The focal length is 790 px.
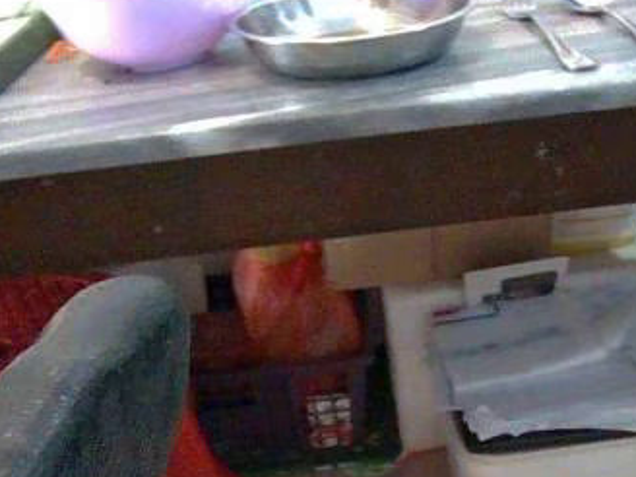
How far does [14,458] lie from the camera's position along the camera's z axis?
0.065m

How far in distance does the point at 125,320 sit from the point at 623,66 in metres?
0.456

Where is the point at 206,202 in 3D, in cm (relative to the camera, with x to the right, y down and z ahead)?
(-6.8, -2.2, 50.4)

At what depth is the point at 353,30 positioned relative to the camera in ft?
1.950

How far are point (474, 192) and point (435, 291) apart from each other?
0.591 m

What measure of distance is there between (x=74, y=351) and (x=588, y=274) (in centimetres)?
108.6

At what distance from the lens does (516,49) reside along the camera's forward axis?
536mm

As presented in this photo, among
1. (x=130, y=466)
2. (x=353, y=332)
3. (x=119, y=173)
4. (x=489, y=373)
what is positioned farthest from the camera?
(x=353, y=332)

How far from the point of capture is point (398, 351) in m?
1.142

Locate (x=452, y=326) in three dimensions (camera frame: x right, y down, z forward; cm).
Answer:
(18.5, 12.1, 107.2)

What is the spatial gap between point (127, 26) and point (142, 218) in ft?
0.436

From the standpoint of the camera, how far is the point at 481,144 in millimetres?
485

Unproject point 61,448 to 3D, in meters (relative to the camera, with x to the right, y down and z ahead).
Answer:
(-0.021, 0.017, 0.067)

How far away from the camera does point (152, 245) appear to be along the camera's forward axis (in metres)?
0.524

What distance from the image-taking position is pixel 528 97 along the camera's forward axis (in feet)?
1.515

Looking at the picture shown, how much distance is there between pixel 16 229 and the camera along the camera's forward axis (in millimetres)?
515

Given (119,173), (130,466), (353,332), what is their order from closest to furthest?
1. (130,466)
2. (119,173)
3. (353,332)

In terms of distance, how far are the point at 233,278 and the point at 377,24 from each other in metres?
0.703

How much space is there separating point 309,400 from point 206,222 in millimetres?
767

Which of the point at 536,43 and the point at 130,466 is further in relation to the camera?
the point at 536,43

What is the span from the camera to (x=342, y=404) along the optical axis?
1233 mm

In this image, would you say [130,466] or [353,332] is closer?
[130,466]
